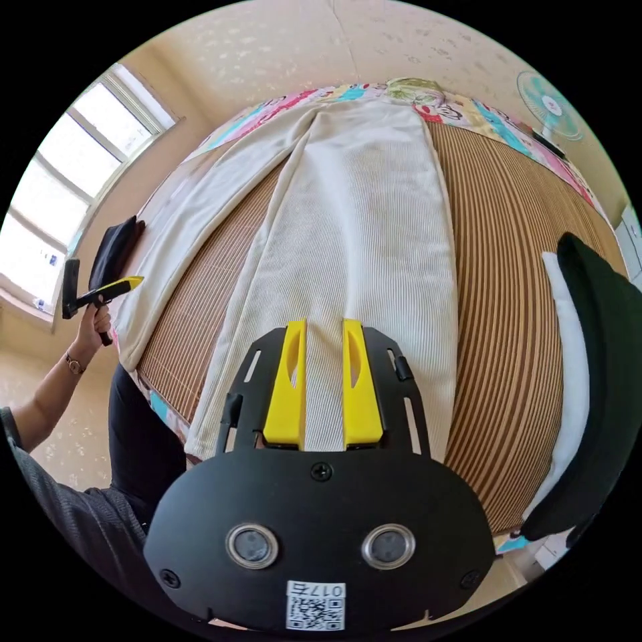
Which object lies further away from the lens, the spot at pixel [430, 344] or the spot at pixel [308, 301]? the spot at pixel [308, 301]
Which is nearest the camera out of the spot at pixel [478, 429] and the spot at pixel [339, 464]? the spot at pixel [339, 464]
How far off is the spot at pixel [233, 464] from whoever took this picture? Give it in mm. 44 millimetres
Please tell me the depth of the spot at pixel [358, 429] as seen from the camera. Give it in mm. 63 millimetres
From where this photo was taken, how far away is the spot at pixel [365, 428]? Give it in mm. 63 millimetres
